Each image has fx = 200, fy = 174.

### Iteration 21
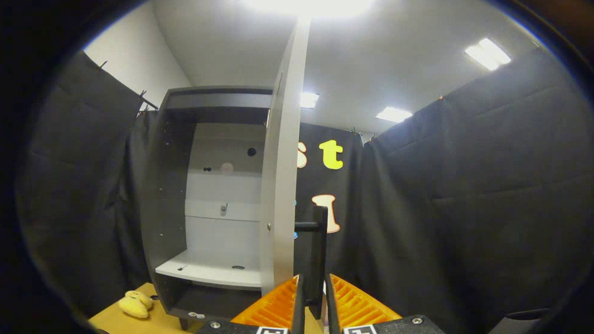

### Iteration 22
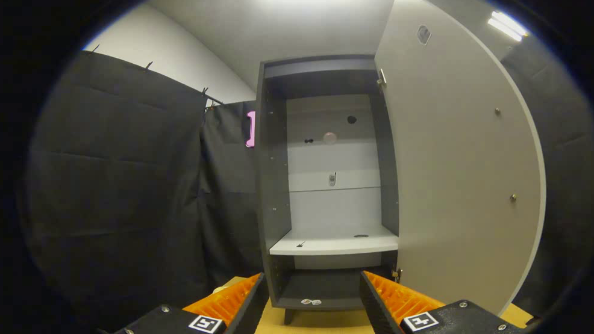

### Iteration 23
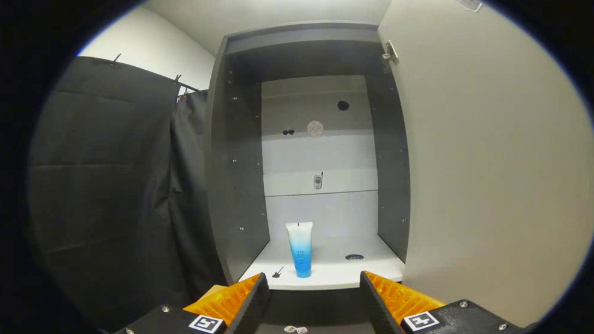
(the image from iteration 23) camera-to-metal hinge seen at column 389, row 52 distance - 291 millimeters
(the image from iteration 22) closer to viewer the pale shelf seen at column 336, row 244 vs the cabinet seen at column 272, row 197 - the pale shelf
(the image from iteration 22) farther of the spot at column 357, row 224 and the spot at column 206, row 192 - the spot at column 206, row 192
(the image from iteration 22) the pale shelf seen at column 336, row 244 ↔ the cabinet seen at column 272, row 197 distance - 225 millimeters
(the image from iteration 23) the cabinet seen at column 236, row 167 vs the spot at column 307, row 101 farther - the spot at column 307, row 101
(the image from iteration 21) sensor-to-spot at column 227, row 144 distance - 814 millimeters
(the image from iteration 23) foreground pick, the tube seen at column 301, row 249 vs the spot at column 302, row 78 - the tube seen at column 301, row 249
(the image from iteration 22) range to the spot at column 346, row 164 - 720 millimeters
